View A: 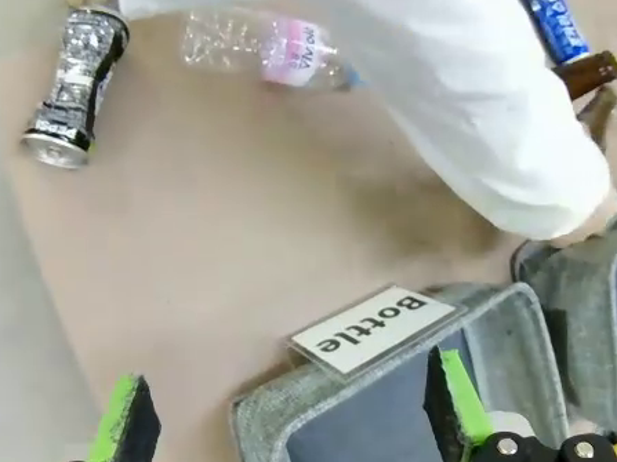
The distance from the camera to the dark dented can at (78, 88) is 12.0 in.
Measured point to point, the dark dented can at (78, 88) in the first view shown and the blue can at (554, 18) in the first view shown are 24.2 in apart.
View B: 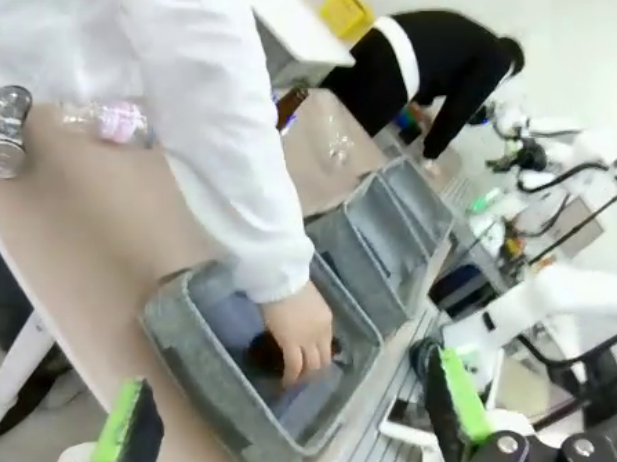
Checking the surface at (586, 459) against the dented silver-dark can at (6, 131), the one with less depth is the surface at (586, 459).
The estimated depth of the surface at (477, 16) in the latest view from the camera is 139.9 in.
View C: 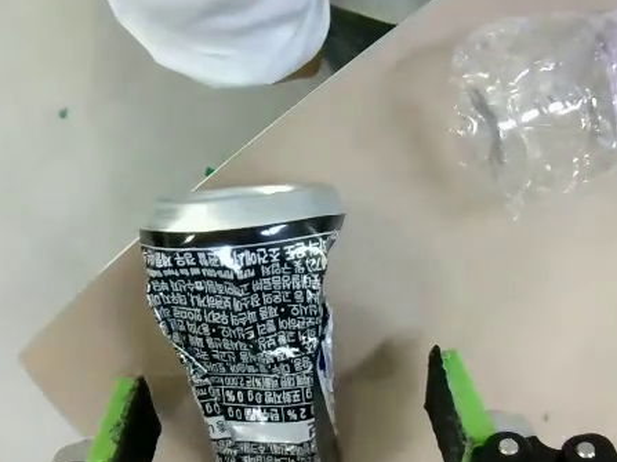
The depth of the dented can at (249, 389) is 4.3 in.
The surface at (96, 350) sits 5.8 in from the camera.
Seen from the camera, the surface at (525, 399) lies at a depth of 6.6 in.
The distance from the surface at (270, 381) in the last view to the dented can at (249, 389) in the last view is 0.2 in.
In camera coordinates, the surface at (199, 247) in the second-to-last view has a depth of 25.7 in.
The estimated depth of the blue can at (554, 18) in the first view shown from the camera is 23.6 in.
